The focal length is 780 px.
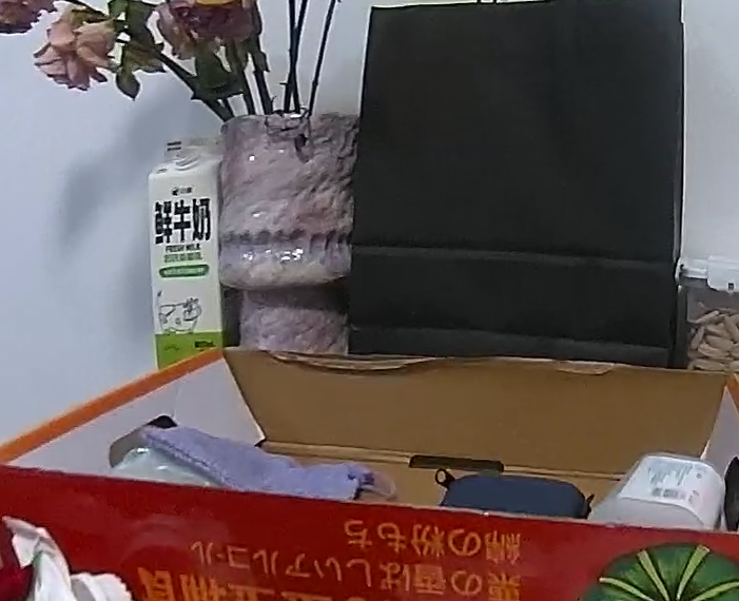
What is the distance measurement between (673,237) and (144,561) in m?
0.415

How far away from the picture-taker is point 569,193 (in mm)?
570

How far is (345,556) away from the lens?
257mm

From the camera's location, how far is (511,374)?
464 mm

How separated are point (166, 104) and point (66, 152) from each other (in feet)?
0.564

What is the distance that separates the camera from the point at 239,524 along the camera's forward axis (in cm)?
26.9

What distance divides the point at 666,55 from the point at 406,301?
27.7cm

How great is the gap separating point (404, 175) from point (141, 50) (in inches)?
10.76

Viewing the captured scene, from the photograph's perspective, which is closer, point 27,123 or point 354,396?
point 354,396

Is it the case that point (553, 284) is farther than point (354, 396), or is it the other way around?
point (553, 284)

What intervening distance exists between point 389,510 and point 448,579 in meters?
0.030

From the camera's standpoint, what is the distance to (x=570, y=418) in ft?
1.491

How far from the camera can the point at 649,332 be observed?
1.799 feet

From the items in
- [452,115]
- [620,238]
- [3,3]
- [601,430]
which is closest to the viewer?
[601,430]

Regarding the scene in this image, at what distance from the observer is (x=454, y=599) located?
0.246 m

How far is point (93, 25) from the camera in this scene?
0.628 meters

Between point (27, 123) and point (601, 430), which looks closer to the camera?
point (601, 430)

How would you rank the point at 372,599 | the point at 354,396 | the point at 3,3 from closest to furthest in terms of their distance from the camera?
the point at 372,599 < the point at 354,396 < the point at 3,3

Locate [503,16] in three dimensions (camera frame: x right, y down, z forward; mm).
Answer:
(93, -227, 586)

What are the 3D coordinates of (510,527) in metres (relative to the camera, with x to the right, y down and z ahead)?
(0.044, 0.071, 0.235)

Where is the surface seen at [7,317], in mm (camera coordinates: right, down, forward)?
(-511, -2, 1027)

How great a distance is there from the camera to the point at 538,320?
23.17 inches

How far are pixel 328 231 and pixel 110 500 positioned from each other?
41.1cm
